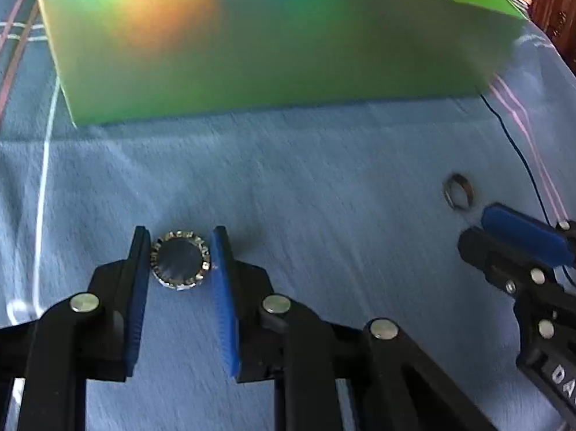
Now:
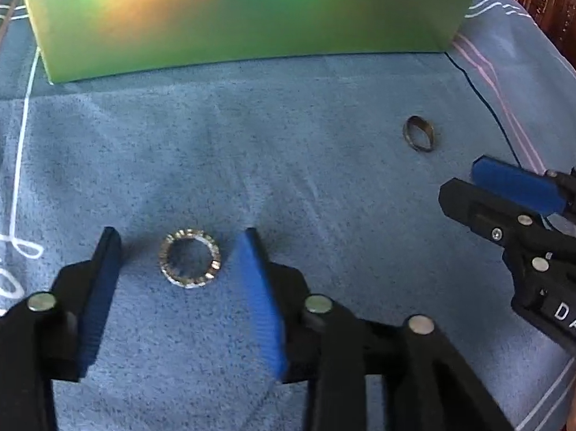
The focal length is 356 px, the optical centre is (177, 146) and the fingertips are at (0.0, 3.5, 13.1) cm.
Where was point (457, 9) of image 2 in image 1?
[496, 51]
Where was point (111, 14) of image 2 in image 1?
[144, 54]
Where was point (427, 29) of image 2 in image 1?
[466, 71]
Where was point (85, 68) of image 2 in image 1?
[113, 110]
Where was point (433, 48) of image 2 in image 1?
[471, 91]
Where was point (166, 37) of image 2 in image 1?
[204, 80]
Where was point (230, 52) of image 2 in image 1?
[272, 98]
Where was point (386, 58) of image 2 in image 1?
[427, 104]
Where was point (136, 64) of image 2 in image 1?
[170, 108]
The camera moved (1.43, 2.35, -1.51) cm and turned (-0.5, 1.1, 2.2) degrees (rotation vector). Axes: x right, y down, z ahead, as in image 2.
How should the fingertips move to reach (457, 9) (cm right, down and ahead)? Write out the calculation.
Match in image 1: (496, 51)
Lens distortion: too large to triangulate
Depth ≈ 16.8 cm
Right of the camera ≈ 18.7 cm
Down from the camera ≈ -9.1 cm
Offset = (right, down, depth) − fingertips = (18.7, -9.1, 16.8) − (0.0, 3.5, 13.1) = (18.7, -12.6, 3.7) cm
Between the fingers? no
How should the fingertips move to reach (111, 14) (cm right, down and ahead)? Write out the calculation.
Match in image 1: (144, 54)
Lens distortion: too large to triangulate
Depth ≈ 14.7 cm
Right of the camera ≈ -2.9 cm
Down from the camera ≈ -5.8 cm
Offset = (right, down, depth) − fingertips = (-2.9, -5.8, 14.7) − (0.0, 3.5, 13.1) = (-2.9, -9.3, 1.6) cm
Between the fingers? no
